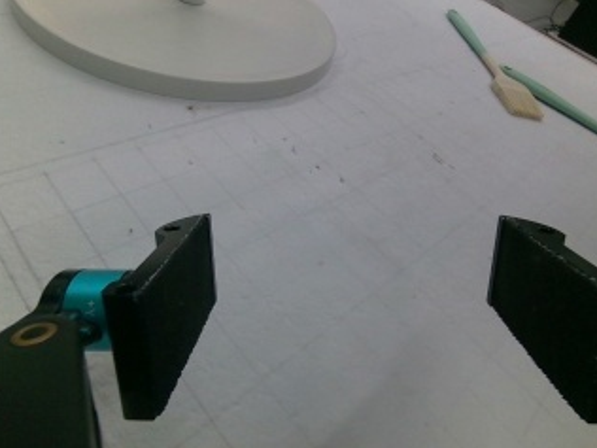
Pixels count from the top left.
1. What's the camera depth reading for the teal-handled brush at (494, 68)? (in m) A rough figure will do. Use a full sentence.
The camera is separated from the teal-handled brush at (494, 68) by 0.36 metres.
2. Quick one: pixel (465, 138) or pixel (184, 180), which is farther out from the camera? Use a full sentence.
Given pixel (184, 180) and pixel (465, 138), the farther one from the lens is pixel (465, 138).
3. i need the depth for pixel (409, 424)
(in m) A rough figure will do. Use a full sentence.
The range from the camera to pixel (409, 424) is 0.14 metres.
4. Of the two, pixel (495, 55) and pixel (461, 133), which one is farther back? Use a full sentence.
Checking pixel (495, 55) against pixel (461, 133), the farther from the camera turns out to be pixel (495, 55).
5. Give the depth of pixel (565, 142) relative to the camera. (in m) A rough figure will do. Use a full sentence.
Looking through the camera, pixel (565, 142) is about 0.31 metres away.
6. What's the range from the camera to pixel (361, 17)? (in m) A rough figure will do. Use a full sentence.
Pixel (361, 17) has a depth from the camera of 0.38 metres.
